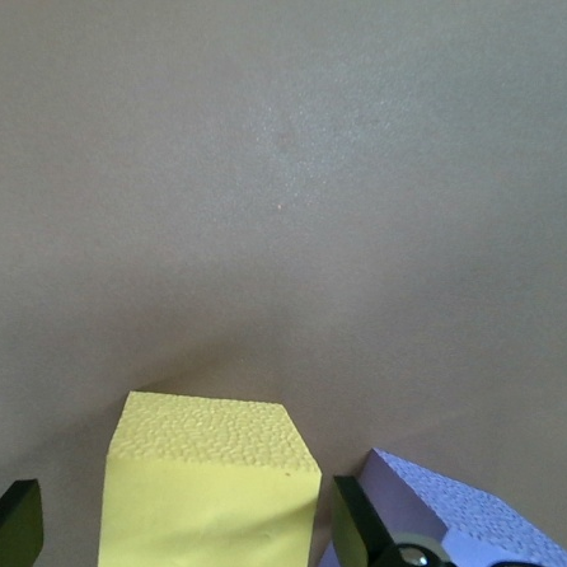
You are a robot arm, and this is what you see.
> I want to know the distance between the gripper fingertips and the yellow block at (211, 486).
It measures 0.029 m.
